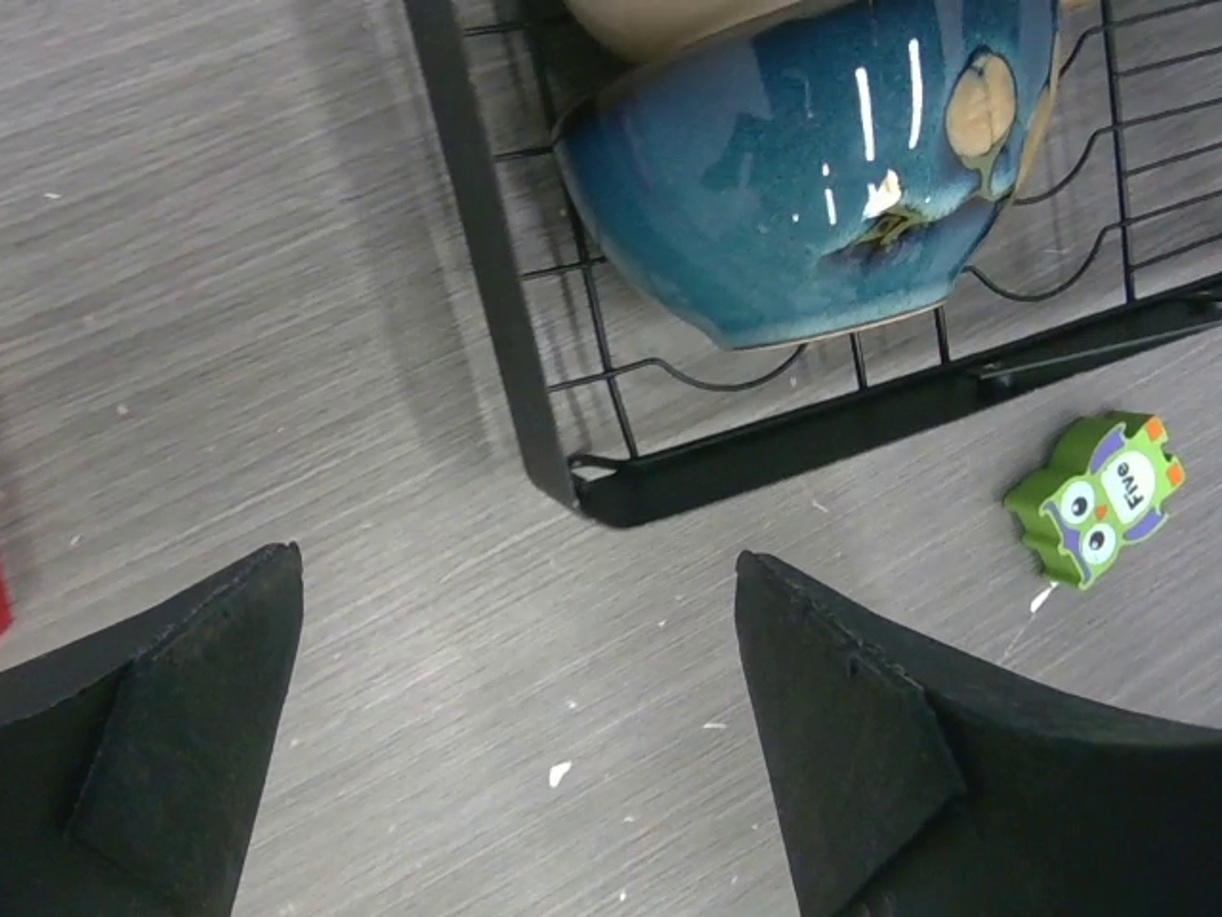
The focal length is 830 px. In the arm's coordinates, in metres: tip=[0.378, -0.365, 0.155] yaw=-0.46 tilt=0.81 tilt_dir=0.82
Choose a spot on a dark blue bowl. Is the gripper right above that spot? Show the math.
Dark blue bowl: at (793, 184)
Going straight down, the gripper lands at: (406, 478)
Gap right in the image ~ 0.062 m
Gap up in the image ~ 0.073 m
Image right, in the arm's axes = (cos(yaw), sin(yaw)) = (cos(-0.46), sin(-0.46)) = (0.896, -0.444)
Image up, in the arm's axes = (-sin(yaw), cos(yaw)) = (0.444, 0.896)
Move = gap right * image right + gap up * image up = 0.062 * (0.896, -0.444) + 0.073 * (0.444, 0.896) = (0.088, 0.038) m
Goal = tip + move = (0.378, -0.365) + (0.088, 0.038) = (0.466, -0.327) m
Length of the move = sqrt(0.088**2 + 0.038**2) = 0.096 m
Lined up (within 0.02 m)? 0.096 >= 0.02, so no
